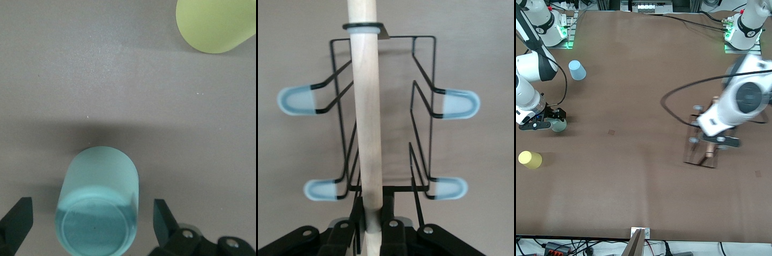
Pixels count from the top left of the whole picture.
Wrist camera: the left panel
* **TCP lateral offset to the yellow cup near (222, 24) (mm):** right by 94
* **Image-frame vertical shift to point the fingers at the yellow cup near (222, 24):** up
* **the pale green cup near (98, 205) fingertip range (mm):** 35
